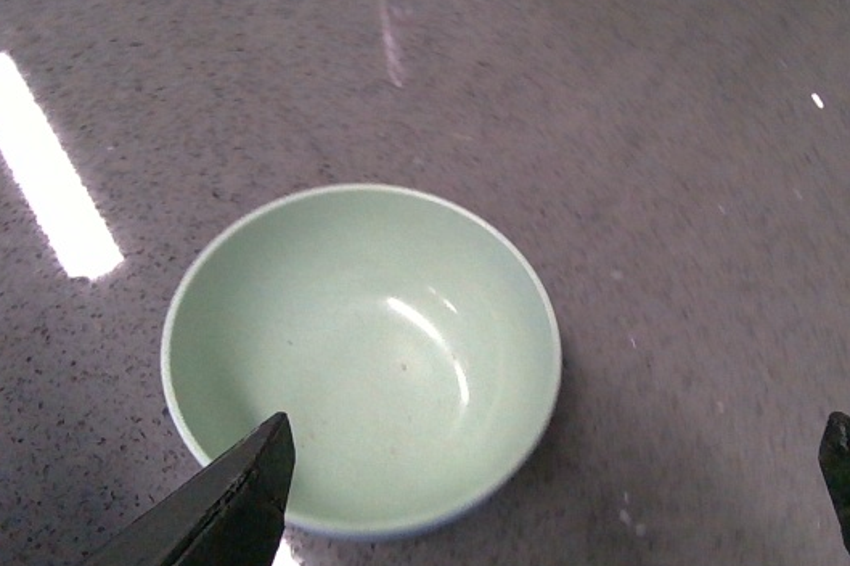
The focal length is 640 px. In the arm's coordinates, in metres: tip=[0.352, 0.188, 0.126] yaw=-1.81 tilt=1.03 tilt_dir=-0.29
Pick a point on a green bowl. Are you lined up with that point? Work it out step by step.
Green bowl: pixel (368, 311)
Spot straight below the gripper: (468, 553)
Offset right in the picture ≈ -0.048 m
Offset up in the picture ≈ 0.096 m
Picture right, in the arm's axes = (cos(yaw), sin(yaw)) = (cos(-1.81), sin(-1.81)) = (-0.237, -0.972)
Picture up, in the arm's axes = (-sin(yaw), cos(yaw)) = (0.972, -0.237)
Move = offset right · picture right + offset up · picture up = -0.048 · (-0.237, -0.972) + 0.096 · (0.972, -0.237) = (0.105, 0.024) m
Goal = tip + move = (0.352, 0.188) + (0.105, 0.024) = (0.457, 0.212) m
Distance to move = √(0.105² + 0.024²) = 0.108 m
Lined up (within 0.02 m)? 0.108 ≥ 0.02, so no
